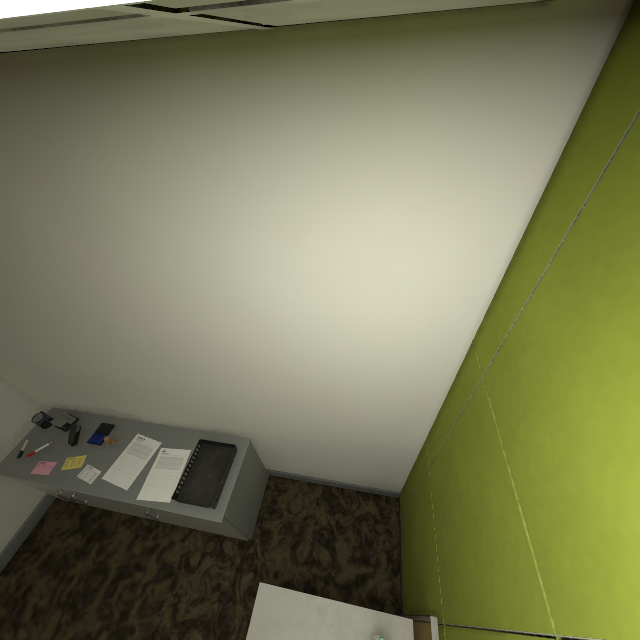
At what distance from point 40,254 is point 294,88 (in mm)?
1098

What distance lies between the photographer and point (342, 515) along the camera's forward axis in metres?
2.141

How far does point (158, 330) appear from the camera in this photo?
4.029 feet

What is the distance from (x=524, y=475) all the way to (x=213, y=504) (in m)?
1.556

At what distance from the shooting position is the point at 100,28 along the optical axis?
358 mm

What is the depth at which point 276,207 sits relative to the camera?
2.447 ft

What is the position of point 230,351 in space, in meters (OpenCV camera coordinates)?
(-0.396, 0.140, 1.243)

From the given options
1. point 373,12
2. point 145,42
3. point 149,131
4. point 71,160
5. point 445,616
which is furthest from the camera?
point 445,616

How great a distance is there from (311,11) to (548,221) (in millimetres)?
570

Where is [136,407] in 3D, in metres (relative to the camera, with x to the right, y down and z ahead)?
(-1.234, 0.588, 1.887)

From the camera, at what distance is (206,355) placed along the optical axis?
4.262 ft

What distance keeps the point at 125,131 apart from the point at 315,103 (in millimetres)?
473

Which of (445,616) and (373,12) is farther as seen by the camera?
(445,616)

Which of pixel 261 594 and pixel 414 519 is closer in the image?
pixel 261 594

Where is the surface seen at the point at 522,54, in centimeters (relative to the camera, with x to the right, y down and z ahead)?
(34.7, -45.5, 48.1)

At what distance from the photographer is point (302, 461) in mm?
2051

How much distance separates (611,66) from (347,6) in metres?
0.456

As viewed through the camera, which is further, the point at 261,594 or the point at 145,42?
the point at 261,594

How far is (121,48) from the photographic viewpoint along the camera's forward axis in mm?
570

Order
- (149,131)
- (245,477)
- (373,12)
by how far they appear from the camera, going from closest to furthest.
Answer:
(373,12), (149,131), (245,477)

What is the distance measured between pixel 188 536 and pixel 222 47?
2.770 metres

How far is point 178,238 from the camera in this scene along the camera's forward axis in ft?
2.856

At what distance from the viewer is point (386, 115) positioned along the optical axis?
1.872ft
